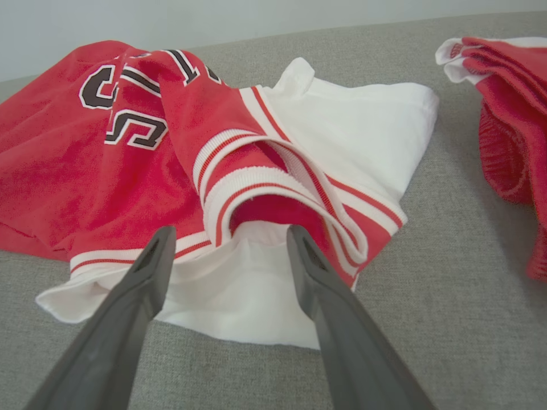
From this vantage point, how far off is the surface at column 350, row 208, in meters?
0.137 m.

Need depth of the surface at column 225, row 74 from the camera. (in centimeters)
26.2 cm.

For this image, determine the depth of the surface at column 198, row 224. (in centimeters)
15.7 cm.

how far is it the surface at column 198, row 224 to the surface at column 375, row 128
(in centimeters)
12.8 cm.

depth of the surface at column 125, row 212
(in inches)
6.4 in.

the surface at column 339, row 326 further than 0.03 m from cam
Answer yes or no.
Yes.

